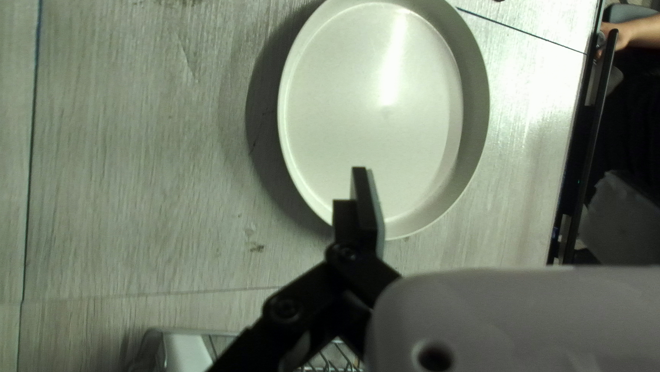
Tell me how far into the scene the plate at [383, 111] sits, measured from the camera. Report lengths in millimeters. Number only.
414

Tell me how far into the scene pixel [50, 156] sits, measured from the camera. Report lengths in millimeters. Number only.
293

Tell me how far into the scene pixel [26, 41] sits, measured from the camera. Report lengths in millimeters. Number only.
277

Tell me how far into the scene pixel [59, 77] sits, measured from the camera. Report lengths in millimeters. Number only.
289

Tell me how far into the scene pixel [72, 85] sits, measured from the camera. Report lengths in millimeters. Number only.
293

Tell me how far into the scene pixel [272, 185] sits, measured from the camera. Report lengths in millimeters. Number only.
374

